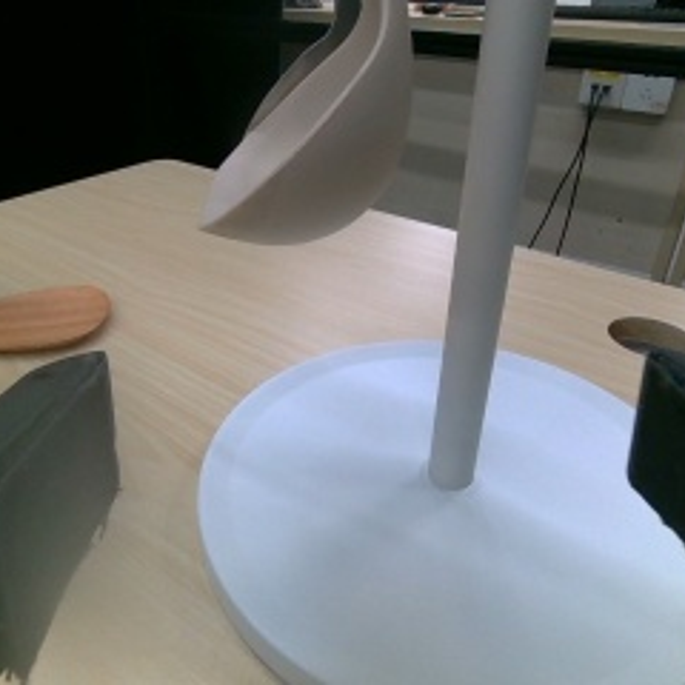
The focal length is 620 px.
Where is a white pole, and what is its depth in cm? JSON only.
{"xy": [512, 61], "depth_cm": 17.1}
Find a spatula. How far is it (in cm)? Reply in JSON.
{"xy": [41, 321], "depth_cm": 38.8}
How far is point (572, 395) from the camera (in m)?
0.305
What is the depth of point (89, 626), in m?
0.210
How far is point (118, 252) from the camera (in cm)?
48.6
